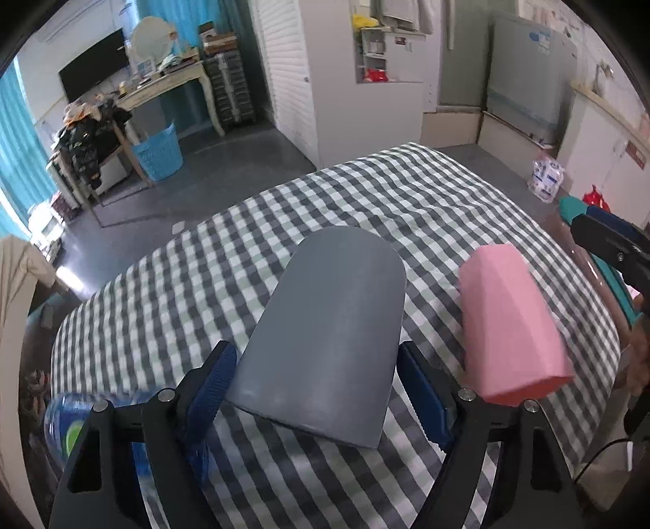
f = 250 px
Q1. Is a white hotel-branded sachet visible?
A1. no

